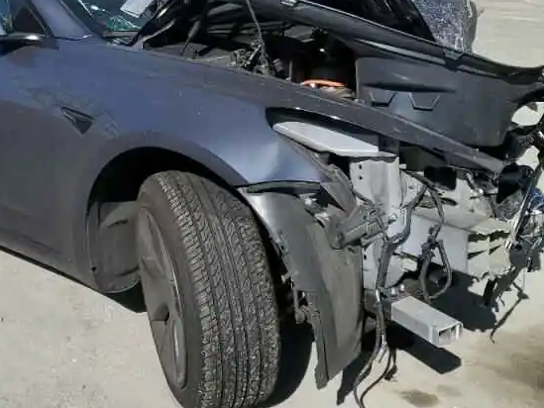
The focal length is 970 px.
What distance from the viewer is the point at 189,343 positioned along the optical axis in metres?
2.66

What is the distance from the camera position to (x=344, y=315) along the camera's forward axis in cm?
255

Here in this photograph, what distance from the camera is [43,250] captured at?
3.13 m

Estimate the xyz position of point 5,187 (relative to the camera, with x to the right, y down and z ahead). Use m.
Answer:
(-0.88, -0.05, 3.12)

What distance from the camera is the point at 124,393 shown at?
2970 mm

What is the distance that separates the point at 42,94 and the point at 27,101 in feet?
0.22

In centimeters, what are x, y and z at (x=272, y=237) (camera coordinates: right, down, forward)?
(0, 8, 251)

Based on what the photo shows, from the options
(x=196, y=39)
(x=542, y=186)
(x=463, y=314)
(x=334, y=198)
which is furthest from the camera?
(x=542, y=186)

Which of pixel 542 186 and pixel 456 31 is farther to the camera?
pixel 542 186

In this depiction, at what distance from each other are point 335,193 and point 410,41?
1.55 feet

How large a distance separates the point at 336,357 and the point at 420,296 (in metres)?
0.29

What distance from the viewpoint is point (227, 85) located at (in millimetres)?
2632

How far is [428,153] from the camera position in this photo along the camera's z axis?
8.38ft

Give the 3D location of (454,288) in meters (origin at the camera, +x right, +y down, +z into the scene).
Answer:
(0.65, 0.30, 3.64)

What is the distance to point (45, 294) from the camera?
3578mm

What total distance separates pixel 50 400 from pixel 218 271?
29.8 inches

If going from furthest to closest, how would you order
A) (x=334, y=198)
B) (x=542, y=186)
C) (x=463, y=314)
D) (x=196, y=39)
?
(x=542, y=186)
(x=463, y=314)
(x=196, y=39)
(x=334, y=198)

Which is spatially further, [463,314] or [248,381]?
[463,314]

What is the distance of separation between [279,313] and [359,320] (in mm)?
243

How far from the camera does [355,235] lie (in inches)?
97.8

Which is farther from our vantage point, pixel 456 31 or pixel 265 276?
pixel 456 31

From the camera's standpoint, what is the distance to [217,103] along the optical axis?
2.60 meters

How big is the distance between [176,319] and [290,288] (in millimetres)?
331
